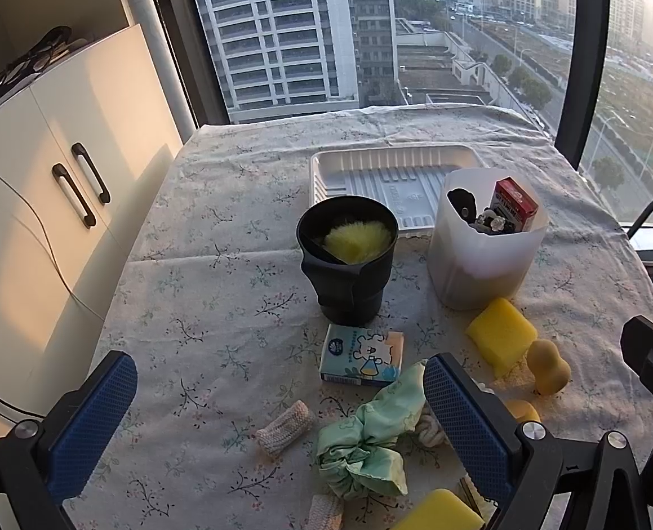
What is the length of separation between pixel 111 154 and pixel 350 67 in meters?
0.682

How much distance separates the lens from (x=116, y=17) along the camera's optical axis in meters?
0.525

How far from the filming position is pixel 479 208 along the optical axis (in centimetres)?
37.7

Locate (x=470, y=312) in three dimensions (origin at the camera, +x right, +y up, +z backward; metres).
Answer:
(0.164, -0.054, -0.367)

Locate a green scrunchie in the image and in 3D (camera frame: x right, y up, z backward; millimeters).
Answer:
(364,446), at (34, -146, -254)

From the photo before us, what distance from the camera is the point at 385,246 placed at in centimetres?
30.6

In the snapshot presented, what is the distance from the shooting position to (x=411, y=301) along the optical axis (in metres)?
0.385

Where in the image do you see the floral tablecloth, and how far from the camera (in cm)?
[226, 292], 41.3 cm

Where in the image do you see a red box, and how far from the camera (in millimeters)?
(516,204), 317 millimeters

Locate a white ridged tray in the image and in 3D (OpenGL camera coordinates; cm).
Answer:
(395, 173), at (11.3, 14.5, -53.9)

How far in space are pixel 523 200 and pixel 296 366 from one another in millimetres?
290

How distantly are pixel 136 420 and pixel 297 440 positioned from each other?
17.5cm

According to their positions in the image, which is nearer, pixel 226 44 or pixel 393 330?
pixel 393 330

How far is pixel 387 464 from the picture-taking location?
23.6 cm

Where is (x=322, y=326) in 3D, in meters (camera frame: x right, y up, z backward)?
(-0.004, -0.066, -0.373)

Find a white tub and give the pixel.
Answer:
(488, 249)

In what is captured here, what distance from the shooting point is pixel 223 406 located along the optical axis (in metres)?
0.314

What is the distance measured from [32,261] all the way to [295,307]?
0.382m

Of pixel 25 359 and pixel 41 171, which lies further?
pixel 41 171

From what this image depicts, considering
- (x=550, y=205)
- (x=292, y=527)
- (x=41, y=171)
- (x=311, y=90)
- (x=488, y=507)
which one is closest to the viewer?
(x=488, y=507)

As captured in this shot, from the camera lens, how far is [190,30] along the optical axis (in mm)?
682

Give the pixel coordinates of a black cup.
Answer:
[347, 258]

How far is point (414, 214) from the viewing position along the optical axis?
474mm
